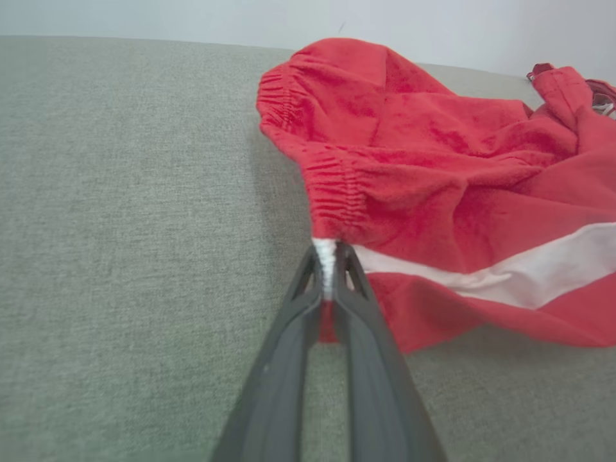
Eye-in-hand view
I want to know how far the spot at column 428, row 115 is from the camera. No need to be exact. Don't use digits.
Nine inches
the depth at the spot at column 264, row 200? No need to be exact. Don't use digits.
Seven inches
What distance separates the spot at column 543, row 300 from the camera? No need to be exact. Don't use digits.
Six inches
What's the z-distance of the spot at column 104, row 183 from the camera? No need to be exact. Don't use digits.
Seven inches
